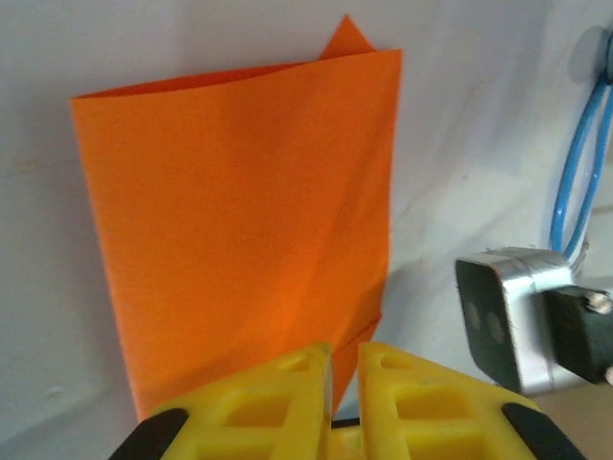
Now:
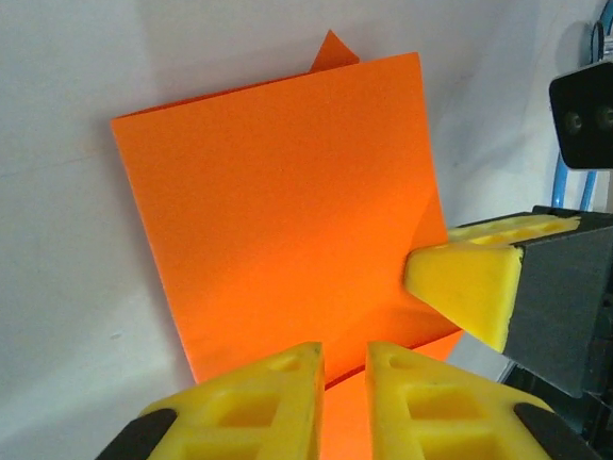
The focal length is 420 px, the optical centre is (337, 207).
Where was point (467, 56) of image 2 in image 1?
[488, 59]
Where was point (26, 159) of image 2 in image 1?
out of view
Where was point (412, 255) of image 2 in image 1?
moved
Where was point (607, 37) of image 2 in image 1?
out of view
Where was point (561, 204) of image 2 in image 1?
[562, 217]
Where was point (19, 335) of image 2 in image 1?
out of view
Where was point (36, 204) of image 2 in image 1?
out of view
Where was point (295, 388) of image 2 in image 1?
on the gripper
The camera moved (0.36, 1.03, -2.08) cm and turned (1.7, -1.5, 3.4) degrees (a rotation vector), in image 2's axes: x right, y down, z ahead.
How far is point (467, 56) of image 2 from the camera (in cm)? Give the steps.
In image 1: (488, 59)
Lens distortion: small
Without the rotation = (488, 59) rotated by (-1.7, 1.5, -3.4) degrees = (490, 63)
Parallax in x = 490 − 467 = 23 px
Pixels from centre = 490 − 337 = 153 px
Depth = (focal length × move right − pixels from centre × move ahead) / parallax = (420 × 0.36 − 153 × (-2.08)) / 23 = (151.2 − (-318.24)) / 23 = 469.44 / 23 = 20.4 cm
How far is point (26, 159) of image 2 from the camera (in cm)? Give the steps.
In image 1: out of view, so can't triangulate
Depth by eye ≈ 7.8 cm
